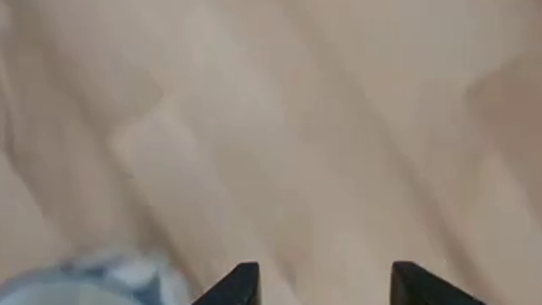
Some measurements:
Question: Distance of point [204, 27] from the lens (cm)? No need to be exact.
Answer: 30

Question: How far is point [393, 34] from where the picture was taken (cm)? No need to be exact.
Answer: 31

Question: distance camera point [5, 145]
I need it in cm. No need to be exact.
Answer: 30

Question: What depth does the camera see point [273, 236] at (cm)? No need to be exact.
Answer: 30

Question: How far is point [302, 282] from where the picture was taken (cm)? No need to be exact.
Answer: 31

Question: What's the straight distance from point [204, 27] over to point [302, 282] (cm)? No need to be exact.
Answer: 15

